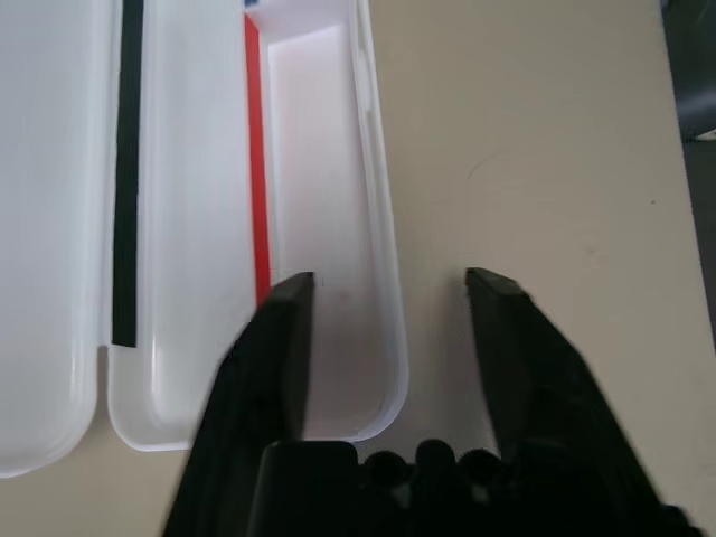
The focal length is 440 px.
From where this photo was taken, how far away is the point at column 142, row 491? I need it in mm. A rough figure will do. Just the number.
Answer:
134
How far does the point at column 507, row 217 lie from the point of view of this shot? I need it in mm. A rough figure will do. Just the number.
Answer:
139
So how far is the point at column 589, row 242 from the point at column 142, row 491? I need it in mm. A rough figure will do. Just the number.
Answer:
156
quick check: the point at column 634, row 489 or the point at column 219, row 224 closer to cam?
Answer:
point at column 634, row 489
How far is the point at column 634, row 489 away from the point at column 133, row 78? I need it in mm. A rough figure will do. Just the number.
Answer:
187
